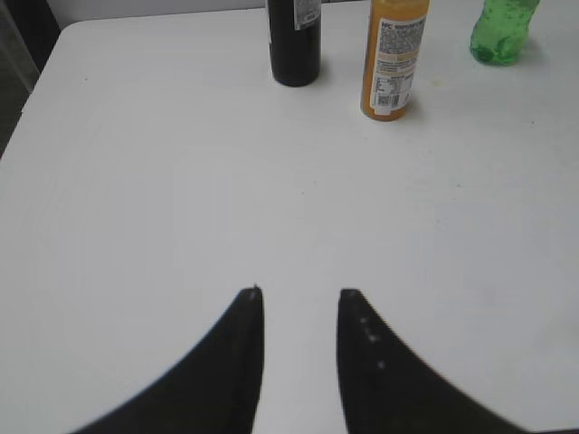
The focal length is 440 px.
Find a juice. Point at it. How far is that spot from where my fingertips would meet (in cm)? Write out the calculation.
Where the fingertips would meet: at (298, 319), depth ≈ 12.0 cm
Juice: at (395, 56), depth ≈ 41.9 cm
Ahead = object depth - fingertip depth = 41.9 - 12.0 = 29.9 cm
Right of the fingertips ≈ 9.7 cm
Down from the fingertips ≈ -16.8 cm
Straight-line distance = √(ahead² + right² + down²) = √(29.9² + 9.7² + (-16.8)²) = 35.6 cm
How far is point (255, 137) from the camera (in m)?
0.477
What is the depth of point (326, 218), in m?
0.407
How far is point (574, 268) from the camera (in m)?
0.364
